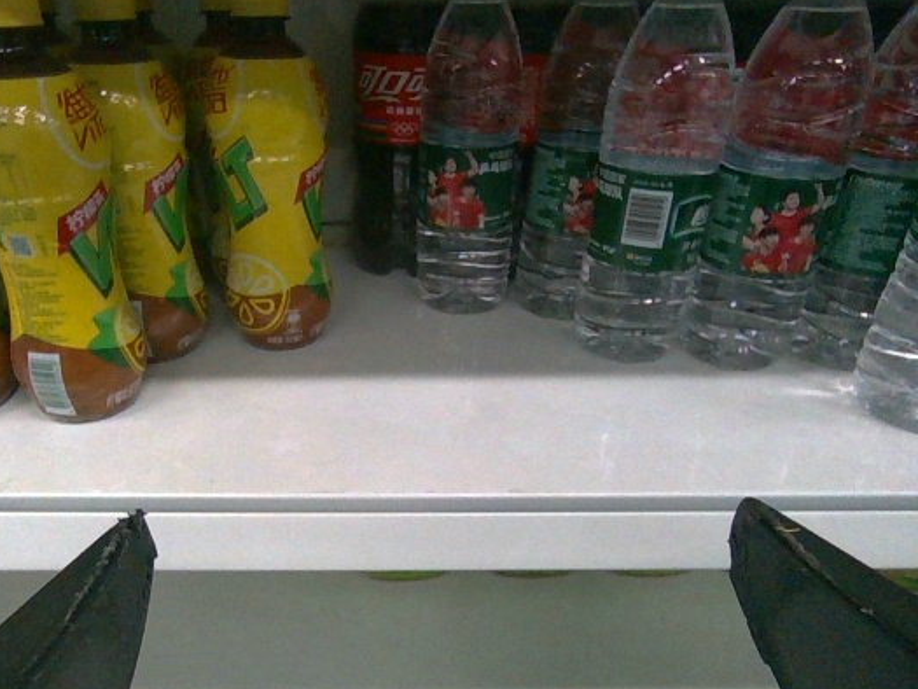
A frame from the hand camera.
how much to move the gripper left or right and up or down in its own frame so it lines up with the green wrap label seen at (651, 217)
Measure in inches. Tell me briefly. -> The gripper should go 5.6 in right and 1.7 in down.
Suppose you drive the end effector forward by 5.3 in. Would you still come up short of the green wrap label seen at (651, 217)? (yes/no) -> Yes.
